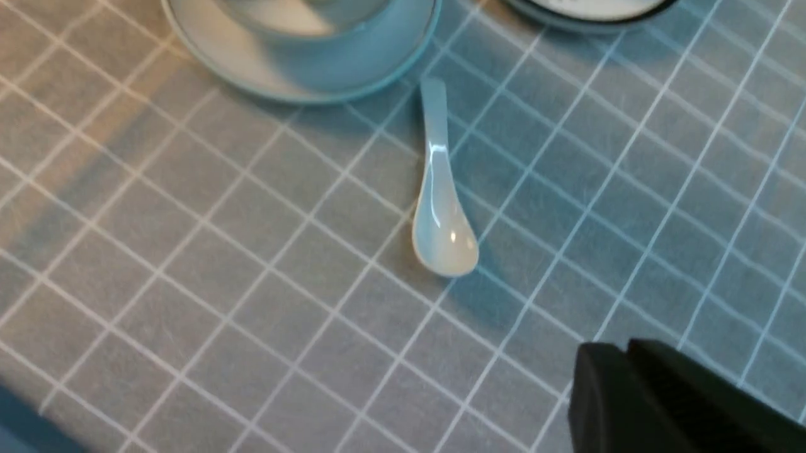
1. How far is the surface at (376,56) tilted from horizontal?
6 deg
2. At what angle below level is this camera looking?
72 deg
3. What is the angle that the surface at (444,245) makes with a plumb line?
58 deg
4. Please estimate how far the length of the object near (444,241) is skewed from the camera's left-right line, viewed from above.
88 deg
